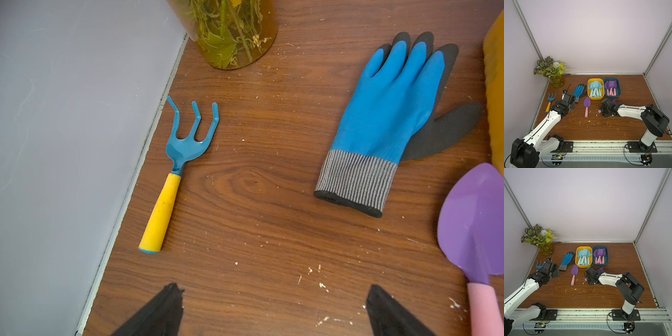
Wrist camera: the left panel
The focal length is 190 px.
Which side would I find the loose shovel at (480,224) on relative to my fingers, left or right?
right
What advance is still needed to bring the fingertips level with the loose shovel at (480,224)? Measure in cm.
9.3
